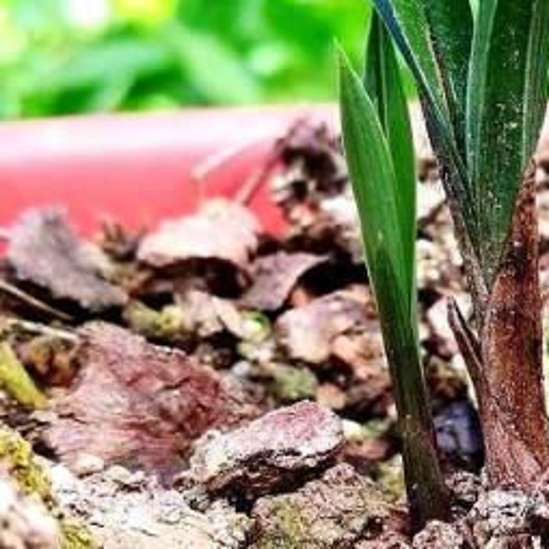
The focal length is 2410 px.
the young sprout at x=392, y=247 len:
9.0 cm
